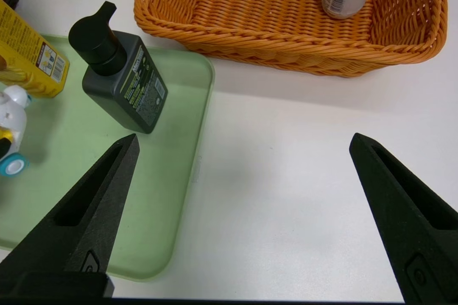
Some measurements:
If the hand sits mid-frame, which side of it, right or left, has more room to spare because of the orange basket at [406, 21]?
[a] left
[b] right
a
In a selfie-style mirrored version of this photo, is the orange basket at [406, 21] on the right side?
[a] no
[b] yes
a
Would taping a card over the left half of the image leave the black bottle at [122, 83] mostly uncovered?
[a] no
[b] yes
a
